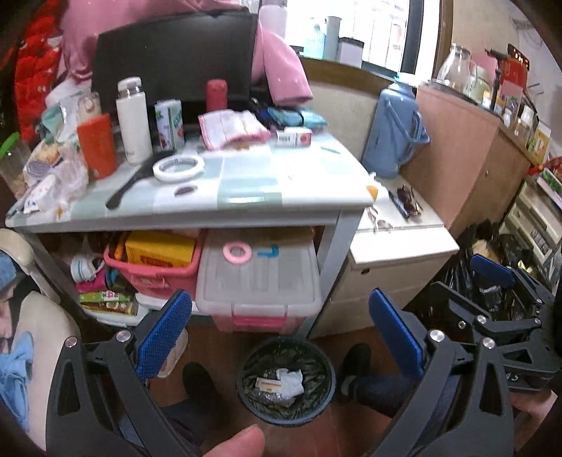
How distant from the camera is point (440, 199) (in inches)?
23.11

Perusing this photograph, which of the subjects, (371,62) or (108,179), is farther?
(371,62)

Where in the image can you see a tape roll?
[179, 168]

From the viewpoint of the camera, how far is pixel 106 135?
31.8 centimetres

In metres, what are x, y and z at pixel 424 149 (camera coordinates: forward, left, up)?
(0.627, -0.534, 0.293)

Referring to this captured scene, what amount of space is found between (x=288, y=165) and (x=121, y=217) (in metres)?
0.331

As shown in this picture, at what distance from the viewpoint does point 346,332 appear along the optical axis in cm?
84.5

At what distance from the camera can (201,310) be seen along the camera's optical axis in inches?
15.67

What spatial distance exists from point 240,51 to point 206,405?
105.9cm

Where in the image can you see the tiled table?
(246, 190)

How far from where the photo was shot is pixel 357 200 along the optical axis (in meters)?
0.351

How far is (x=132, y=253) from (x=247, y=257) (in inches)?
10.98

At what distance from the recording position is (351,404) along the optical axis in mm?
628

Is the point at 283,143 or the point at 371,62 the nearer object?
the point at 283,143

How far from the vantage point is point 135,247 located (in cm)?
41.0

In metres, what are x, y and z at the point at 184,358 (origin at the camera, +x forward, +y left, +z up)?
(0.726, 0.396, -0.539)

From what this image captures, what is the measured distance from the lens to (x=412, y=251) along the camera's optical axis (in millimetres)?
475

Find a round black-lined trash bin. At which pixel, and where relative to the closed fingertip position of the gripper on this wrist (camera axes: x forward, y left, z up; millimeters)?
(286,378), offset (533, -27, -517)

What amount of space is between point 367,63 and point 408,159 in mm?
474

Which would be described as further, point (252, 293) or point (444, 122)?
point (444, 122)
